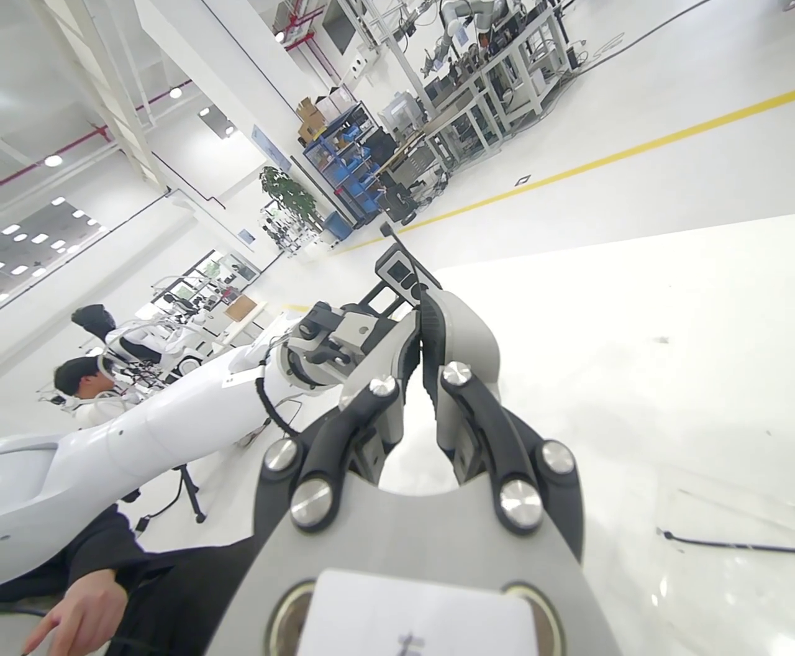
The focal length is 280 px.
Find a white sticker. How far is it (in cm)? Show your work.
Position in the image: (357, 614)
Opposite edges: (308, 612), (531, 612)
Size in pixels = 531 - 308 = 223 px
Physical size ≈ 3.7 cm
Distance = focal length · physical size / size in pixels = 280 · 3.7 / 223 = 4.6 cm
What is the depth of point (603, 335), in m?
0.340
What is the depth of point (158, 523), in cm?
216.5
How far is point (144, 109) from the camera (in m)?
5.081
